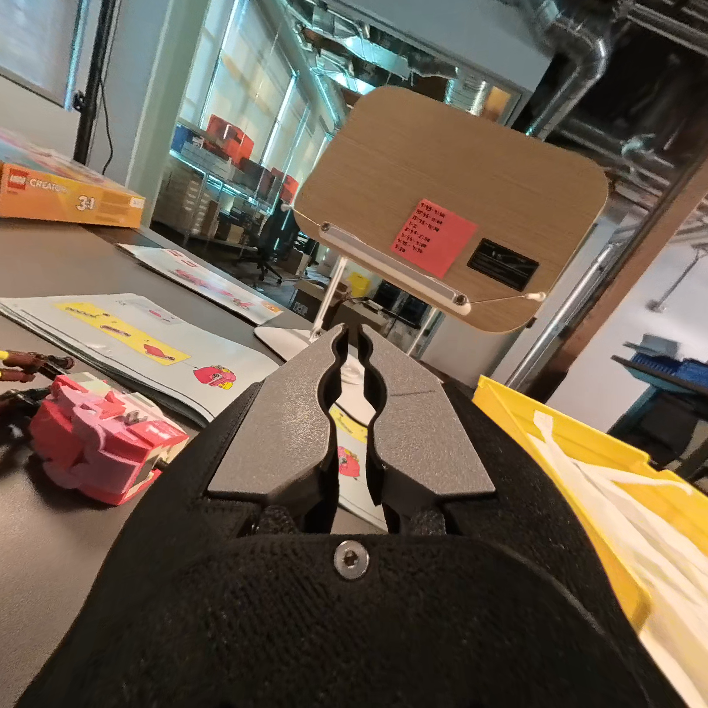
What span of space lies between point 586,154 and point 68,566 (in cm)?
414.6

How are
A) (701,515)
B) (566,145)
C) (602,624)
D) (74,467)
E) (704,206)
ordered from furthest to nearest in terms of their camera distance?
1. (566,145)
2. (704,206)
3. (701,515)
4. (74,467)
5. (602,624)

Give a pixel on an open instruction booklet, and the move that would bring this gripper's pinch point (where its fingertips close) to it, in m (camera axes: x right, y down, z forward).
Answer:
[126, 341], offset (-0.192, 0.003, 0.098)

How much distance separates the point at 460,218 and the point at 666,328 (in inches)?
213.84

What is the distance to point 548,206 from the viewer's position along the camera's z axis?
0.345 meters

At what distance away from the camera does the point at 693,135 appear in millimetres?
2319

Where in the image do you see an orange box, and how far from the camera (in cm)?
(69, 195), 40.4 cm

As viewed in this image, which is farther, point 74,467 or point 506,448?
point 74,467

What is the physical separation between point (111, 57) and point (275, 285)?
2.400m

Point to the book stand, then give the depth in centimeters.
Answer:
(452,214), 36.6 centimeters

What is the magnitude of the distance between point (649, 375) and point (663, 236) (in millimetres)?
1249

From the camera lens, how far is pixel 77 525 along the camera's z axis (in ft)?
0.425

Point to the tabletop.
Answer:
(76, 536)

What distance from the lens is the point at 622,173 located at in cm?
277.9

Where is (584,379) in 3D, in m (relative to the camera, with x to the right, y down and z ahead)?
(3.057, 0.345, 3.943)

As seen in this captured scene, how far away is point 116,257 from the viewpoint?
40.5cm

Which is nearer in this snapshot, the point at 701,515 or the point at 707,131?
the point at 701,515

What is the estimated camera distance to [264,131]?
473.1cm

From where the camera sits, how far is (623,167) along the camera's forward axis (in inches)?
108.53

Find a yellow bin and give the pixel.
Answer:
[574, 452]

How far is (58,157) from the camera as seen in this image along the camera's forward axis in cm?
47.2

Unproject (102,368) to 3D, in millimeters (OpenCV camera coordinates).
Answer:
(-181, 10, 214)
